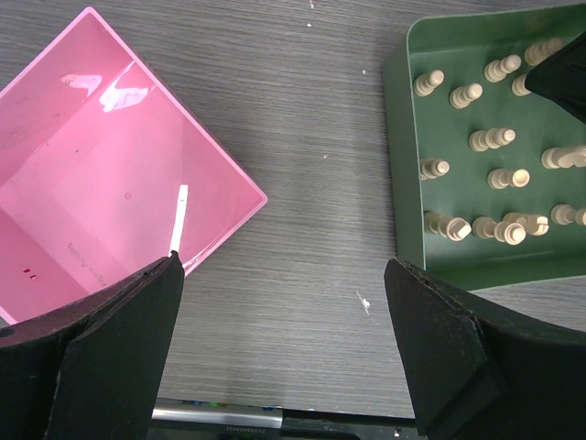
depth at the tray located at (403,165): 10.1 in
measured depth of the pink box located at (92,183): 11.0 in
pixel (247,100) depth from viewpoint: 11.0 in
farthest of pixel (14,109) and pixel (328,258): Pixel (328,258)
est. distance the pink box located at (92,183) to the tray located at (403,165): 9.3 in
pixel (408,349) observed depth: 4.9 in
which farther pixel (484,314) or pixel (394,363): Pixel (394,363)
point-to-point distance pixel (328,258)–pixel (408,349): 6.7 in
